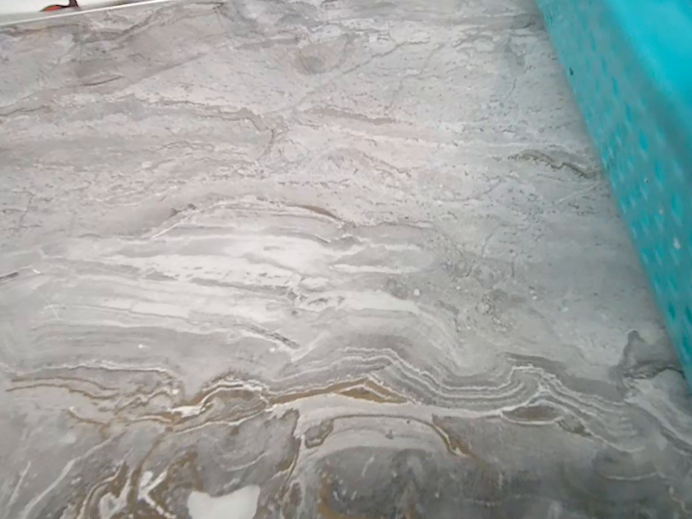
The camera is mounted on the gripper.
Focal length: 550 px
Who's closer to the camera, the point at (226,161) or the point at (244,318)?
The nearer one is the point at (244,318).
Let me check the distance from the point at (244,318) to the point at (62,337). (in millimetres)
Straight line: 68 mm.
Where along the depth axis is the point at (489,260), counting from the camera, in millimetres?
It's 194 mm away.
